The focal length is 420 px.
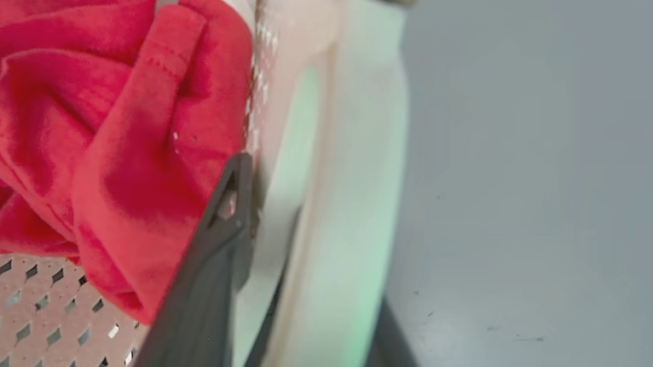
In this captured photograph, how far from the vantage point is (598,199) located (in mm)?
339

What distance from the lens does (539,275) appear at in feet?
1.194

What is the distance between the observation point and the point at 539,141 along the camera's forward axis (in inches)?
12.31

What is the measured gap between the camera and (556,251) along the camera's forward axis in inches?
14.01

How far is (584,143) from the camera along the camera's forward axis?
317mm

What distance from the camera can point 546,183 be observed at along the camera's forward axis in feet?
1.078

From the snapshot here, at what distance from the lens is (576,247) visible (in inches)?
14.02

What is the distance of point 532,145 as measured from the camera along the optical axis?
0.313 m

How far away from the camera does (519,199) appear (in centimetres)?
33.2

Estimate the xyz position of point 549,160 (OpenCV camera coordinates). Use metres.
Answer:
(0.155, -0.017, 0.320)
